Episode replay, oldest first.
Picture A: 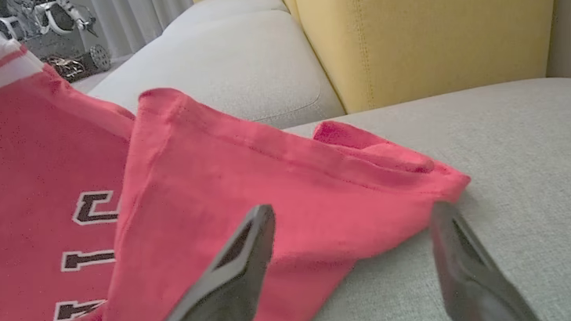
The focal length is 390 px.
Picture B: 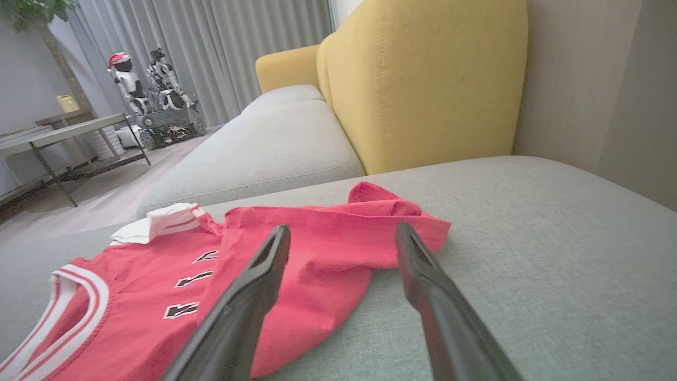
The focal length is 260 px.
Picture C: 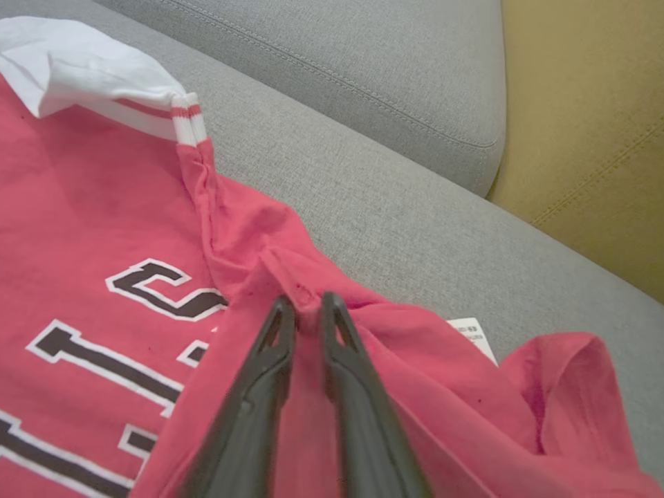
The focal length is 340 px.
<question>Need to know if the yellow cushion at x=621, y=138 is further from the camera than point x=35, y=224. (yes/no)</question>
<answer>yes</answer>
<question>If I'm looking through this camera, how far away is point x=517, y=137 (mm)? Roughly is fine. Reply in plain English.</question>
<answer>Point x=517, y=137 is at a depth of 485 millimeters.</answer>
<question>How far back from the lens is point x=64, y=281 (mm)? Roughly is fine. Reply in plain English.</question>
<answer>The picture puts point x=64, y=281 at a depth of 111 millimeters.</answer>
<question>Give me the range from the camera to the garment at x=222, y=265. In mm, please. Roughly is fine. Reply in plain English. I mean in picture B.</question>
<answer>The garment at x=222, y=265 appears at a camera distance of 216 millimeters.</answer>
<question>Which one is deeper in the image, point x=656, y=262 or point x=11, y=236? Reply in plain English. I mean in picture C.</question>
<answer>Of the pair point x=11, y=236 and point x=656, y=262, the one farther out is point x=656, y=262.</answer>
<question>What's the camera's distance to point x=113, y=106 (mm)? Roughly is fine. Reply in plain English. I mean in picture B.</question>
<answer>The camera sees point x=113, y=106 at a depth of 3245 millimeters.</answer>
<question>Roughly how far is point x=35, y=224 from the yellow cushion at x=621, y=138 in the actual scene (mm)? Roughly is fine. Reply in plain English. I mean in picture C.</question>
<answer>Point x=35, y=224 and the yellow cushion at x=621, y=138 are 449 millimeters apart.</answer>
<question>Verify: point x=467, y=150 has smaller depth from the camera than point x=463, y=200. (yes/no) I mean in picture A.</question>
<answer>no</answer>
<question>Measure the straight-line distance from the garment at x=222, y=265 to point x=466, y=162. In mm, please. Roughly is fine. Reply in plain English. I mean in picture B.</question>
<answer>The real-world distance between the garment at x=222, y=265 and point x=466, y=162 is approximately 406 millimeters.</answer>
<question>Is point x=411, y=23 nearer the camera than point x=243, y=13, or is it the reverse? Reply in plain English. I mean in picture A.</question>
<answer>Of point x=411, y=23 and point x=243, y=13, the camera is closer to point x=411, y=23.</answer>
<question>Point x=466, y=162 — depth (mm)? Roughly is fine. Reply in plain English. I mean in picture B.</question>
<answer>Point x=466, y=162 appears at a camera distance of 440 millimeters.</answer>
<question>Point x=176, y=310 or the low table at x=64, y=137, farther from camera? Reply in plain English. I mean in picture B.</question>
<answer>Of the two, point x=176, y=310 and the low table at x=64, y=137, the farther is the low table at x=64, y=137.</answer>
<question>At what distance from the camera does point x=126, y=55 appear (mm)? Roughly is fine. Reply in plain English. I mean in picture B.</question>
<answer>The depth of point x=126, y=55 is 2831 millimeters.</answer>
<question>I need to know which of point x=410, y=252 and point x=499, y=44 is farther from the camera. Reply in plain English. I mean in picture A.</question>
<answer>Between point x=410, y=252 and point x=499, y=44, the more distant from the lens is point x=499, y=44.</answer>
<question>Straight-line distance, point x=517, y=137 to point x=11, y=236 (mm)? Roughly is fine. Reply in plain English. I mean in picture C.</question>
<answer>In the real scene, point x=517, y=137 and point x=11, y=236 are separated by 539 millimeters, point to point.</answer>
